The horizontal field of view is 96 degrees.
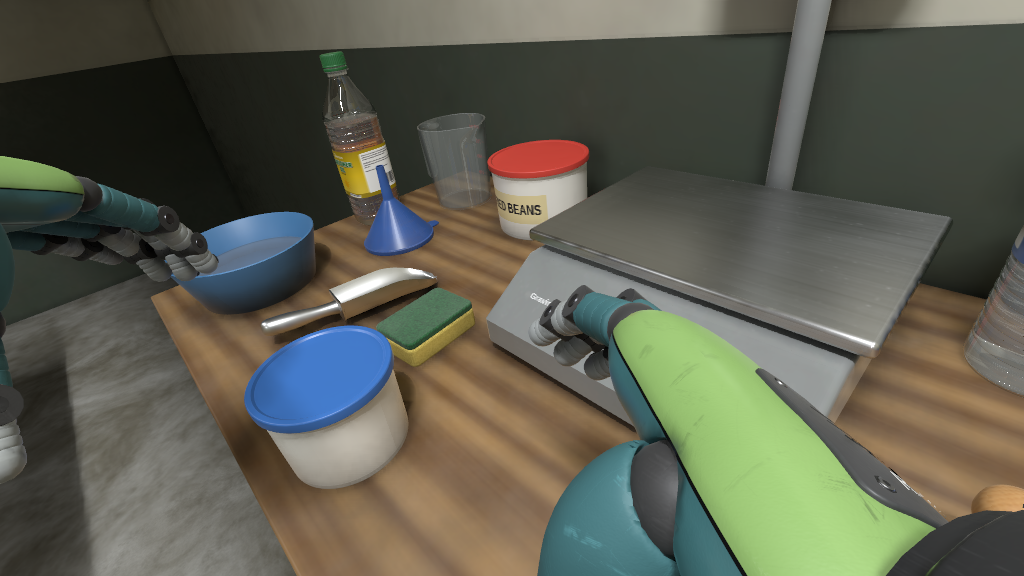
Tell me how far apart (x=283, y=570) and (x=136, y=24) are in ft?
9.322

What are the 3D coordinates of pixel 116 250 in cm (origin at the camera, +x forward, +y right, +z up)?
(29.1, -24.7, 2.3)

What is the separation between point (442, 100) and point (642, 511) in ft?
3.362

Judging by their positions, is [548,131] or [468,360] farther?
[548,131]

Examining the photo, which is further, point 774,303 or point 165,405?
point 165,405

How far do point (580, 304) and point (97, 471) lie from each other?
2.060m

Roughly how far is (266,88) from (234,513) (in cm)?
146.3

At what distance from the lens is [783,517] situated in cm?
6.9

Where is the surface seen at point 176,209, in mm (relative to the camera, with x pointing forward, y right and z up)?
(2843, -2050, 480)

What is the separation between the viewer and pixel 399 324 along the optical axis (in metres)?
0.511

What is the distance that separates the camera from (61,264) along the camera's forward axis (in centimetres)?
256.3

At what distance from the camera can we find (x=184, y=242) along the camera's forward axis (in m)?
0.289

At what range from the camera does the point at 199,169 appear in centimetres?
285.8

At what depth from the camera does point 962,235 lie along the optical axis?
1.547ft

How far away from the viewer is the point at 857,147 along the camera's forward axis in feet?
1.647

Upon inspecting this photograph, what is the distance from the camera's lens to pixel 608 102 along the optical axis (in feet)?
2.301

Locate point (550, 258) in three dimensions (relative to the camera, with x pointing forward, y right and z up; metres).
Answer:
(0.486, 0.040, 0.031)

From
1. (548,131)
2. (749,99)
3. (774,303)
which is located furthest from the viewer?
(548,131)

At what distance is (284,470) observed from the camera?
40.3cm

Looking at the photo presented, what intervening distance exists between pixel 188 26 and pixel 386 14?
175.6 cm

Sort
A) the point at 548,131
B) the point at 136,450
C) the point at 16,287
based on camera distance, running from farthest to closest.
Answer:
the point at 16,287
the point at 136,450
the point at 548,131

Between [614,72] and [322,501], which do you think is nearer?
[322,501]

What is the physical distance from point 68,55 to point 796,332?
3.363 meters
